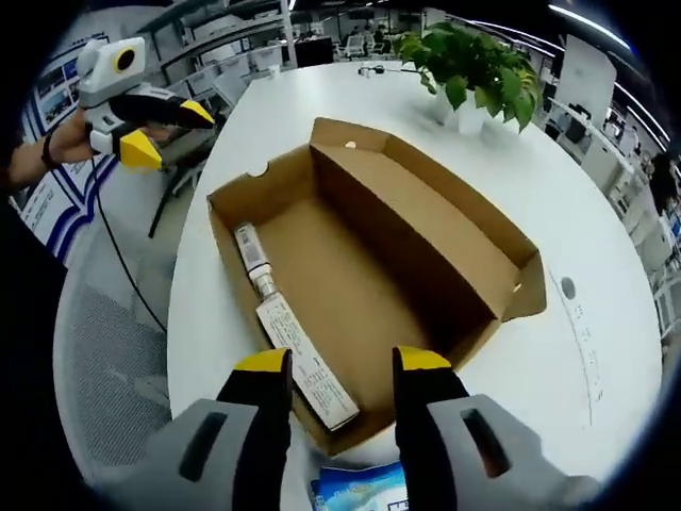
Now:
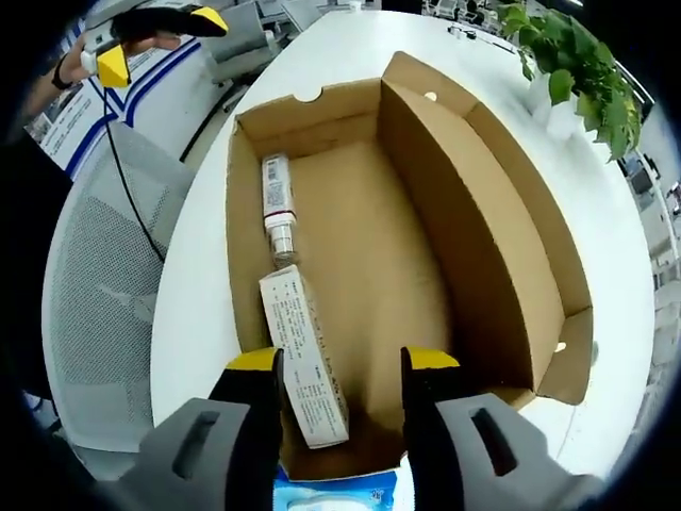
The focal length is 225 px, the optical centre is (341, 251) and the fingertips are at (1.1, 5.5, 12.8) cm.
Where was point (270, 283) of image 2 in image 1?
[265, 309]
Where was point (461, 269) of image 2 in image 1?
[408, 266]
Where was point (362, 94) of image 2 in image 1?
[298, 160]
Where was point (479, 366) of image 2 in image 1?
[448, 323]
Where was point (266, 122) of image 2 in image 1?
[231, 199]
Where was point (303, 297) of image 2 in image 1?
[291, 312]
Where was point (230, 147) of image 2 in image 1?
[211, 222]
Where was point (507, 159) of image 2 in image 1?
[424, 173]
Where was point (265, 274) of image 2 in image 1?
[259, 305]
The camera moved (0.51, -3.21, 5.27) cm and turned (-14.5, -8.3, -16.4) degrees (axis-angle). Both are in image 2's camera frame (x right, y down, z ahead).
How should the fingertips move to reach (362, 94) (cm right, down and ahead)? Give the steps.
In image 1: (298, 160)
Lens distortion: too large to triangulate
Depth ~ 18.4 cm
Right of the camera ~ 2.1 cm
Down from the camera ~ -15.7 cm
From the fingertips = (right, down, depth) - fingertips = (2.1, -15.7, 18.4) - (1.1, 5.5, 12.8) = (1.0, -21.2, 5.6) cm
Is that point where the fingertips would close? no
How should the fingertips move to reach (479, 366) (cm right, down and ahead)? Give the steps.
In image 1: (448, 323)
Lens distortion: too large to triangulate
Depth ~ 13.7 cm
Right of the camera ~ 11.0 cm
Down from the camera ~ 9.2 cm
From the fingertips = (right, down, depth) - fingertips = (11.0, 9.2, 13.7) - (1.1, 5.5, 12.8) = (9.9, 3.7, 0.9) cm
Is that point where the fingertips would close? no
